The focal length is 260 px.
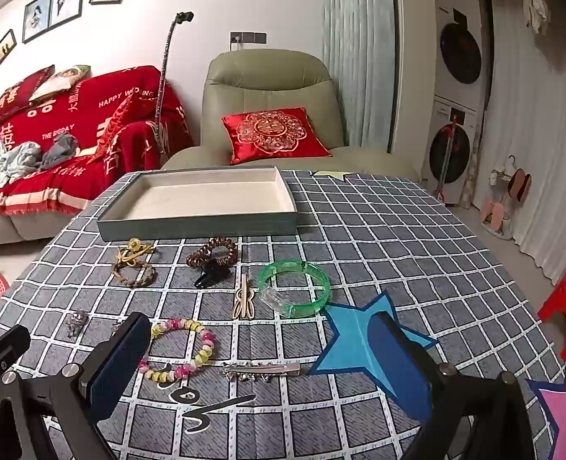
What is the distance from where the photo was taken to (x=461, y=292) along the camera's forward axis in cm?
27.1

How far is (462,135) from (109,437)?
235.0 cm

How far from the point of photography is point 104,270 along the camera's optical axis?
0.267m

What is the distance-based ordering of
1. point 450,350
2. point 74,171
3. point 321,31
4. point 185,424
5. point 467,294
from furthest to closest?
point 321,31 → point 74,171 → point 467,294 → point 450,350 → point 185,424

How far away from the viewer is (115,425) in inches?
4.68

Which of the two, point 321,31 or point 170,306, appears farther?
point 321,31

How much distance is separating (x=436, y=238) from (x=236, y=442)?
406 mm

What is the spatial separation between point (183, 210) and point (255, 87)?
45.05 inches

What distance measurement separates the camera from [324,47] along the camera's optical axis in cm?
153.1

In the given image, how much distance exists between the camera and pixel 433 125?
151.4 centimetres

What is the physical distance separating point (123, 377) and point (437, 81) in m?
2.082

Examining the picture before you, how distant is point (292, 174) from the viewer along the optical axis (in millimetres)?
585

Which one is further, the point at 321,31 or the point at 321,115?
the point at 321,31

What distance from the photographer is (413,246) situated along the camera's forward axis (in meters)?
0.355

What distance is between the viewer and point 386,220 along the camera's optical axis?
1.388 ft

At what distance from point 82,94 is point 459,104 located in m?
2.711

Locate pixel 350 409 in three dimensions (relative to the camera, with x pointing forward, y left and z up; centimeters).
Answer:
(15.7, -5.5, -13.4)

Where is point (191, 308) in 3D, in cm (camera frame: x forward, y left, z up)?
(23.5, 8.9, -7.7)

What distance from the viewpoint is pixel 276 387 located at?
173mm

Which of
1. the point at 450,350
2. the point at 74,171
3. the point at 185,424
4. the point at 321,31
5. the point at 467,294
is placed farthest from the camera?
the point at 321,31

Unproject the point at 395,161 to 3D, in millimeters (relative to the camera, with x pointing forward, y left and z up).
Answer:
(974, -472, 287)

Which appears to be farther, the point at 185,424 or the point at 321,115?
the point at 321,115
